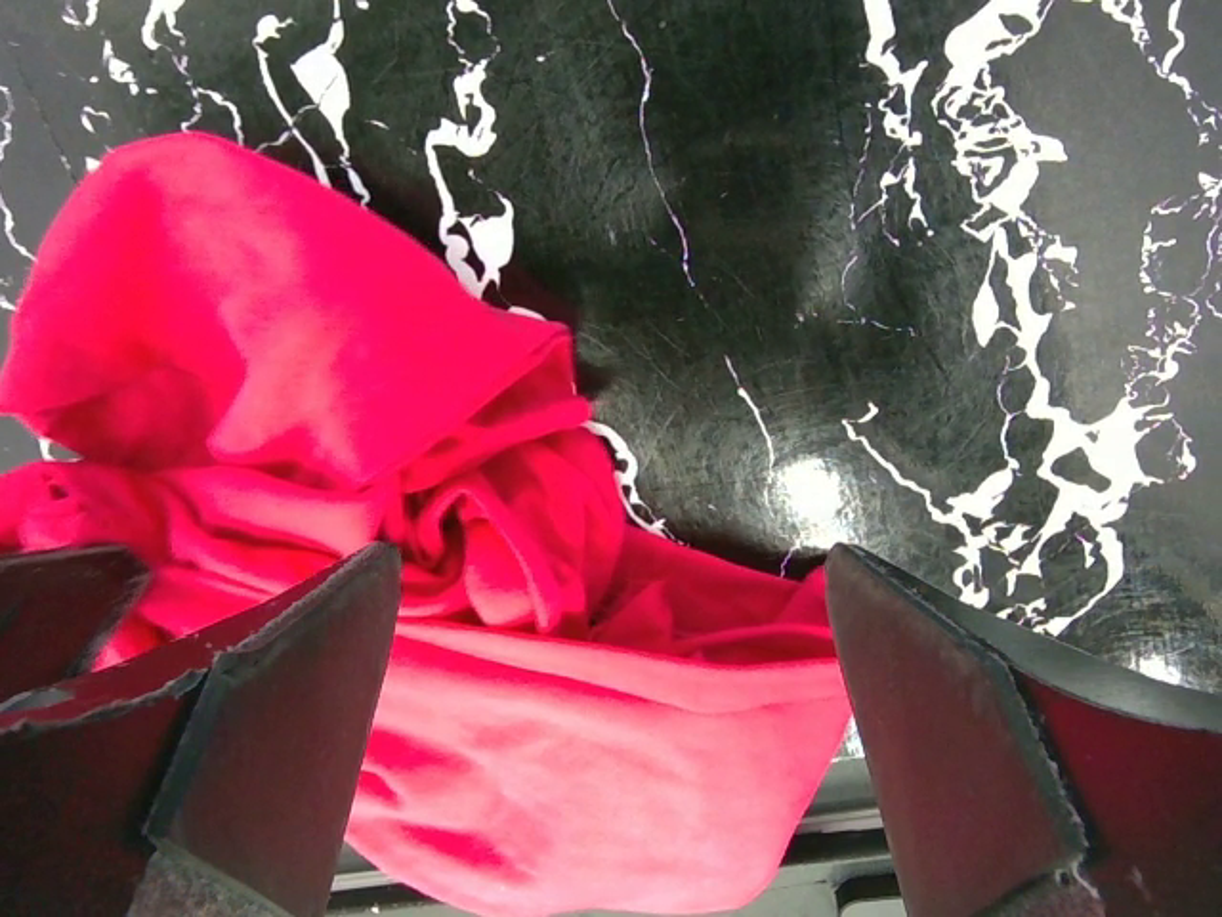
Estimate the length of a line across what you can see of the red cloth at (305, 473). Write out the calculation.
Physical size ~ 26.6 cm
Opposite edges: (33, 270), (789, 834)
Size in pixels = sqrt((789 - 33)**2 + (834 - 270)**2) = 943 px
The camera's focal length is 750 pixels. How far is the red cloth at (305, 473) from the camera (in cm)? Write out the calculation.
Depth = focal length * physical size / size in pixels = 750 * 26.6 / 943 = 21.2 cm
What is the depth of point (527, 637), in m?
0.197
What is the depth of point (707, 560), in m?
0.235
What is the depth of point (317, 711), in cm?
11.0
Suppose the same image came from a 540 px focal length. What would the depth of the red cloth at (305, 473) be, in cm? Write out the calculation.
Depth = focal length * physical size / size in pixels = 540 * 26.6 / 943 = 15.2 cm
